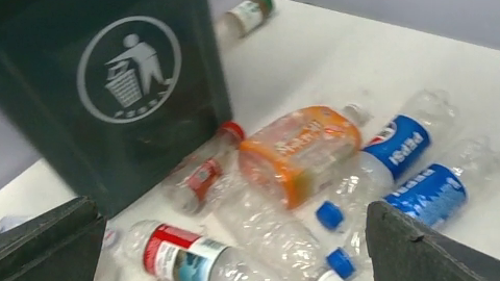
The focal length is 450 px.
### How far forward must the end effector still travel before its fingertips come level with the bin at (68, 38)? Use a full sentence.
The along-axis distance from the fingertips to the bin at (68, 38) works out to 0.290 m.

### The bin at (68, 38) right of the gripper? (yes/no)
No.

